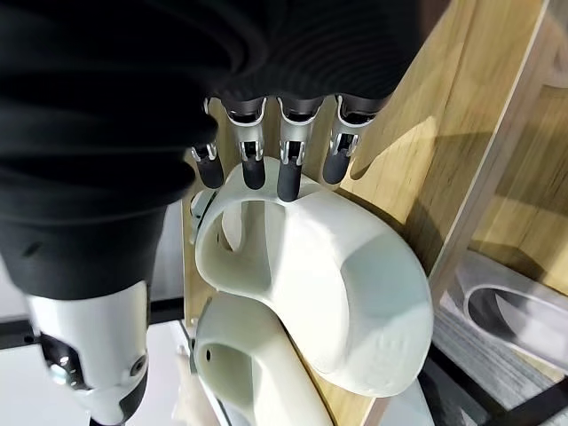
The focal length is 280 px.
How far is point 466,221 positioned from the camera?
0.120 metres

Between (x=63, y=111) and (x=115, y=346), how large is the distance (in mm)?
55

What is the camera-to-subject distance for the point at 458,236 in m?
0.124

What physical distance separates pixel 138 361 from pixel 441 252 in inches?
4.97

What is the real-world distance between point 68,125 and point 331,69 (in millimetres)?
56

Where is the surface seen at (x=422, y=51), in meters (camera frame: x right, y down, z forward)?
(0.067, -0.078, 0.125)

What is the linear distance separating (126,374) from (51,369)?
1.7cm

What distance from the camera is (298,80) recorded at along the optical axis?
0.069 m

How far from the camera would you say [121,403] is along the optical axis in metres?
0.079

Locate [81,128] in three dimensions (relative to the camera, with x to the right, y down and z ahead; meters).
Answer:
(-0.030, -0.015, 0.044)

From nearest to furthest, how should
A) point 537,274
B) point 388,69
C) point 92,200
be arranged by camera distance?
point 92,200
point 388,69
point 537,274

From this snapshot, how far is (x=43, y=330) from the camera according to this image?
0.061m

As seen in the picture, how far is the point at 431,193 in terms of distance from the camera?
0.127 meters

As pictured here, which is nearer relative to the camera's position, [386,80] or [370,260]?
[386,80]

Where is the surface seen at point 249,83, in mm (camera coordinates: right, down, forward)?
(-5, -36, 70)

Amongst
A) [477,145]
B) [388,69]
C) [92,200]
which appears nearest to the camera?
[92,200]

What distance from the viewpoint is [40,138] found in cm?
4.3

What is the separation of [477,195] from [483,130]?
2.6 cm

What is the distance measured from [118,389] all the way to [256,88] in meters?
0.088

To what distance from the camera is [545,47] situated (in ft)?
0.302

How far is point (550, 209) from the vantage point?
0.324 meters

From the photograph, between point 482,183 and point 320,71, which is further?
point 482,183

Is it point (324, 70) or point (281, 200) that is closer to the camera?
point (324, 70)
